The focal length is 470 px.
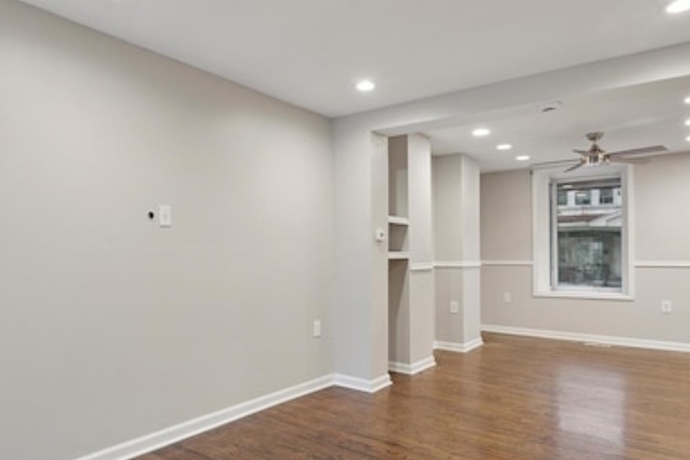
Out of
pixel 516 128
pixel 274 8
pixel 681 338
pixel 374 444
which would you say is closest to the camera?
pixel 274 8

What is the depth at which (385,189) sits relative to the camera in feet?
13.9

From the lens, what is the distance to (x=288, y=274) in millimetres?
3782

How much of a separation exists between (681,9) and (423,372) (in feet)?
11.1

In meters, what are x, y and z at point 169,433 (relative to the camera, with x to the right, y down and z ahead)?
(-1.10, 1.27, 2.83)

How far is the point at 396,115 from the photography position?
3.96m

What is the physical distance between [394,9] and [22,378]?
8.49ft

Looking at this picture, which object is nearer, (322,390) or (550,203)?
(322,390)

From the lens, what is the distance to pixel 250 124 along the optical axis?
11.6ft

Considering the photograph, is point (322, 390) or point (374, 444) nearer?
point (374, 444)

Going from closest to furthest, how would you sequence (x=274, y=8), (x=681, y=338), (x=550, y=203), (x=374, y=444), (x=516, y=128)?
(x=274, y=8) → (x=374, y=444) → (x=516, y=128) → (x=681, y=338) → (x=550, y=203)

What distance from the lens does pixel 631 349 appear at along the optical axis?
586 cm

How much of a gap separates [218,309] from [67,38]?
5.97 feet

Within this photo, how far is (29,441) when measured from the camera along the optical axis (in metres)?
2.20

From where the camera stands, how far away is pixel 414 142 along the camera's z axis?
4722mm

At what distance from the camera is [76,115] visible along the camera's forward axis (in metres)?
2.47

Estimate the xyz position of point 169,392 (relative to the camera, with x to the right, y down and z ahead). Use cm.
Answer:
(-111, 102, 287)

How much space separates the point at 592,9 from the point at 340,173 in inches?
88.2

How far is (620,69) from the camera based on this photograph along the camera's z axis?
303cm

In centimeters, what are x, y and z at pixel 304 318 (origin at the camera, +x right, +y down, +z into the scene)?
(-35, 75, 393)

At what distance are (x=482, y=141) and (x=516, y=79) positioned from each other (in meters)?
1.80

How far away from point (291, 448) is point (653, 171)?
5.69 metres

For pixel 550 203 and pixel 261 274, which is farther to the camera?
pixel 550 203
